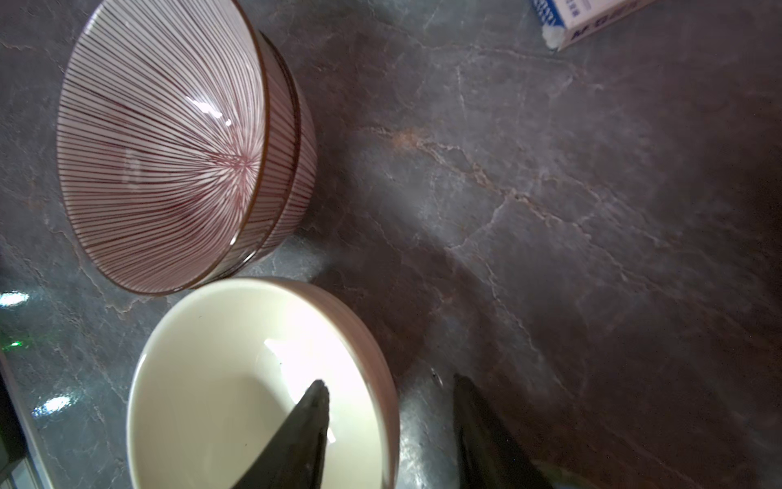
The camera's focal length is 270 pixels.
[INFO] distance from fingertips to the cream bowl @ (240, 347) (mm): 82
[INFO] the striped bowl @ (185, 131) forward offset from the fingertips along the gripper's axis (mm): 94
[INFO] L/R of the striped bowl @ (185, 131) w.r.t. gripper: left
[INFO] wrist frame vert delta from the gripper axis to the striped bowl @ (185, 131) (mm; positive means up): 71
